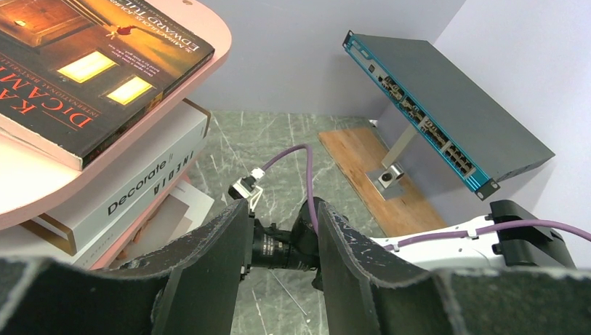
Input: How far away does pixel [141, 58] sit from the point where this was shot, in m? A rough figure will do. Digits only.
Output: 0.28
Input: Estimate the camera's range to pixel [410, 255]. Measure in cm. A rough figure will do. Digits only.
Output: 40
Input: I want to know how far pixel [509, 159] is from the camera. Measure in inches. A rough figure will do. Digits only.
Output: 23
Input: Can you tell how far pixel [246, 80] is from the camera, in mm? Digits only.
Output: 816
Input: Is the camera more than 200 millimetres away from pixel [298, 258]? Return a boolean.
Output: true
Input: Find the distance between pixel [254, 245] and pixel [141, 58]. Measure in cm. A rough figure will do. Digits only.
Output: 27
